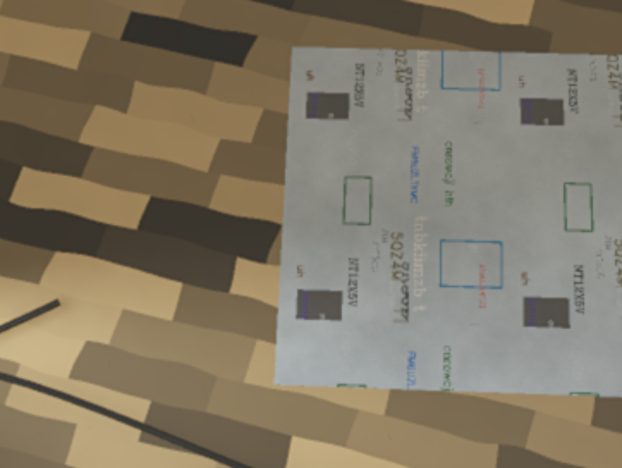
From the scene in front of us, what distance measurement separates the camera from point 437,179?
37.22 inches

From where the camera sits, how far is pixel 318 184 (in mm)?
945

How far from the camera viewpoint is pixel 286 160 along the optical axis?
95.2cm

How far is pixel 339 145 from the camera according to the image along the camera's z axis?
3.135 feet
